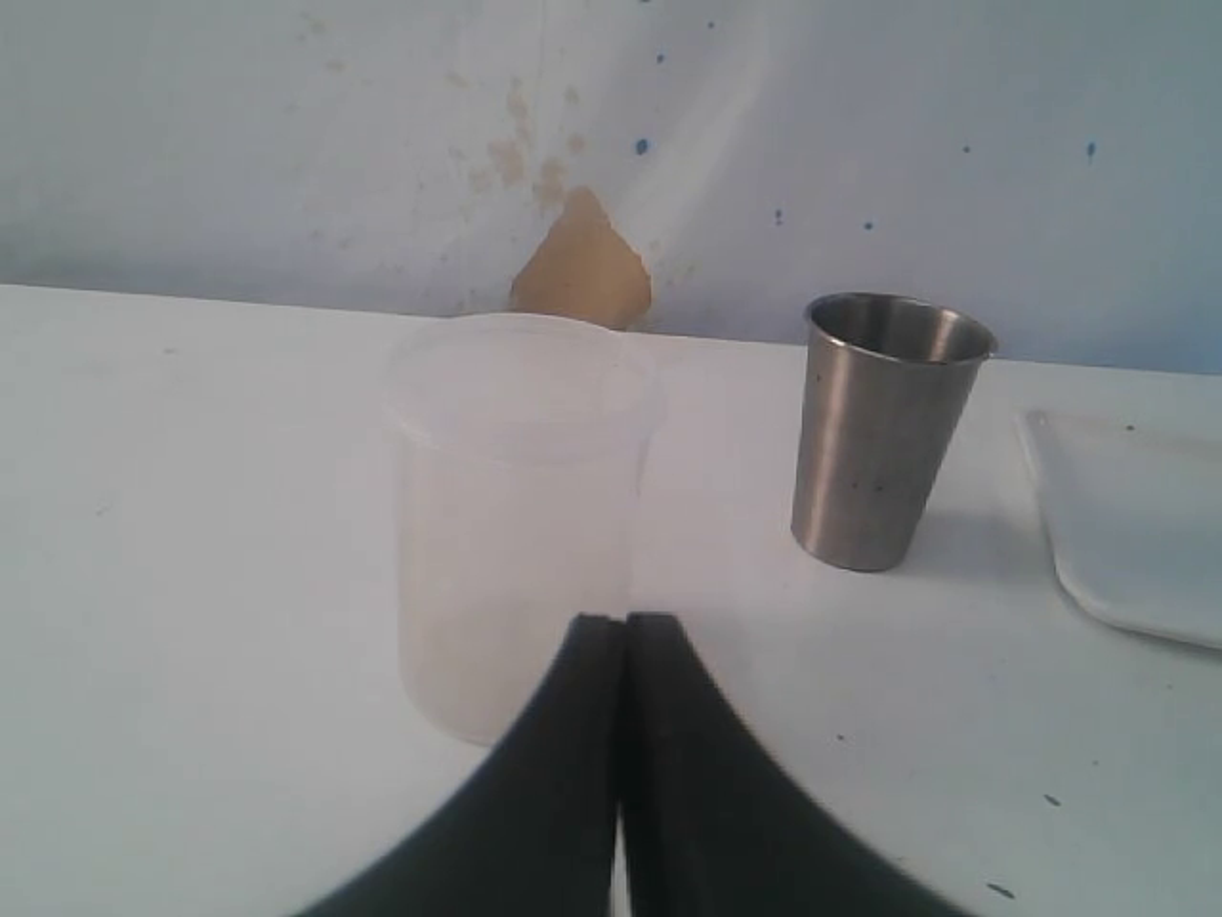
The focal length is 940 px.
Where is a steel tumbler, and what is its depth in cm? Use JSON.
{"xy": [883, 430], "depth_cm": 42.5}
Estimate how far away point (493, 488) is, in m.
0.284
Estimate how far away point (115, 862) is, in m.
0.299
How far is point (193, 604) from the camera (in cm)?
41.4
